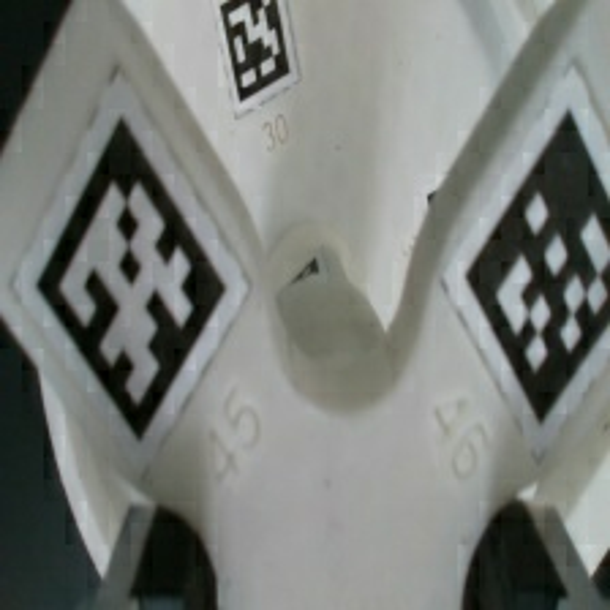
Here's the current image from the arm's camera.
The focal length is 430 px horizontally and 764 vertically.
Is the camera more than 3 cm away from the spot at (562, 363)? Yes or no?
Yes.

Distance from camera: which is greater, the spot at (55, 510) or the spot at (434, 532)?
spot at (55, 510)

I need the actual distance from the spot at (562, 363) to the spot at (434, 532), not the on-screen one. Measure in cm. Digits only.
2.1

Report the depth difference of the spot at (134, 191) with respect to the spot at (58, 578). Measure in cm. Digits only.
-15.0

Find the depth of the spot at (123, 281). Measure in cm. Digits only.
5.0

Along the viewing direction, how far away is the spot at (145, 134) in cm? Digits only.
4.7

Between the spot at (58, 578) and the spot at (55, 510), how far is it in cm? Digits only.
2.0

